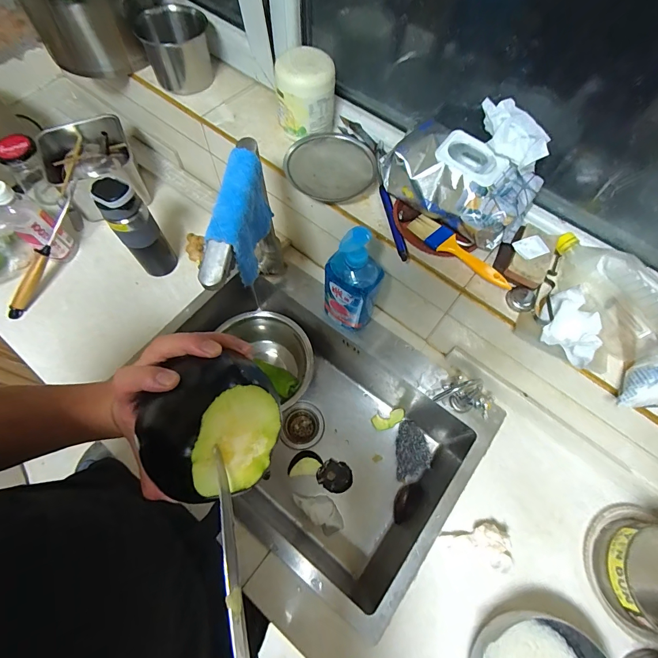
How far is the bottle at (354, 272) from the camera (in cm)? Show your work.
Edge pixels: (367, 229), (337, 325)
Physical size parallel to the image plane ≈ 18.1 cm
Size in pixels = √((367 - 337)² + (325 - 229)²) = 101 px
Focal length ≈ 360 px
Depth = focal length × physical size / size in pixels = 360 × 18.1 / 101 = 64.5 cm
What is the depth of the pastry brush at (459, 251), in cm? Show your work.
Edge pixels: (397, 211), (511, 288)
Physical size parallel to the image plane ≈ 21.7 cm
Size in pixels = √((511 - 397)² + (288 - 211)²) = 138 px
Depth = focal length × physical size / size in pixels = 360 × 21.7 / 138 = 56.6 cm
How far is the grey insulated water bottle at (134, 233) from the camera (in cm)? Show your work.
Edge pixels: (97, 179), (170, 273)
Physical size parallel to the image plane ≈ 23.7 cm
Size in pixels = √((170 - 97)² + (273 - 179)²) = 119 px
Depth = focal length × physical size / size in pixels = 360 × 23.7 / 119 = 71.7 cm
